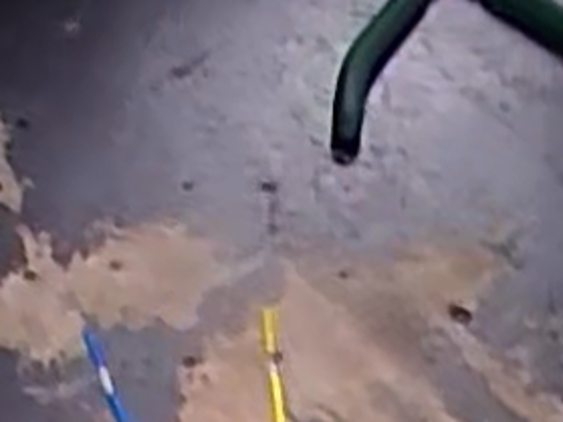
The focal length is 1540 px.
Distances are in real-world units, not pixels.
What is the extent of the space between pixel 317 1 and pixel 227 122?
3.58 inches

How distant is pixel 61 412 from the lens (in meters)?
0.50

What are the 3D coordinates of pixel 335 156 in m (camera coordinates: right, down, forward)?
(0.021, -0.021, 0.588)

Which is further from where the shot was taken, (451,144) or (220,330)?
(451,144)

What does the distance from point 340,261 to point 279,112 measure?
0.269 ft

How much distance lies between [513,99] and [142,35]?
0.15m

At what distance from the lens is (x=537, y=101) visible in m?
0.62

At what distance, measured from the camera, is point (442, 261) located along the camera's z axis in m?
0.55

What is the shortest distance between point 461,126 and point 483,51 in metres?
0.04

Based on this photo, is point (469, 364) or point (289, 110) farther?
point (289, 110)

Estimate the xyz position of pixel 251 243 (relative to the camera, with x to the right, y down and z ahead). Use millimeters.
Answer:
(-10, 12, 557)

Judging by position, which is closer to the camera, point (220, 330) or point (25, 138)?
point (220, 330)

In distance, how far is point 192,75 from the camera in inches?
24.21

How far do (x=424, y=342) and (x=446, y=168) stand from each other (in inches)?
3.60

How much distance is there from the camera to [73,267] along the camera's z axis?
537mm

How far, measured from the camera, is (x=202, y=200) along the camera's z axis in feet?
1.87

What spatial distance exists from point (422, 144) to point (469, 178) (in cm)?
2.5

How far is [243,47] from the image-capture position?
640mm

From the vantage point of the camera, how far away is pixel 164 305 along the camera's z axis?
0.53 metres

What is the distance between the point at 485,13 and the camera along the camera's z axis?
66.2cm

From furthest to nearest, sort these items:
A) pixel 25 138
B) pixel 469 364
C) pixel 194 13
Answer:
1. pixel 194 13
2. pixel 25 138
3. pixel 469 364

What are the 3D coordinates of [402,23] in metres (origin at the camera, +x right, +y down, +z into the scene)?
(0.050, -0.078, 0.644)

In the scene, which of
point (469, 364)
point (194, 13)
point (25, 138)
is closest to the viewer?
point (469, 364)
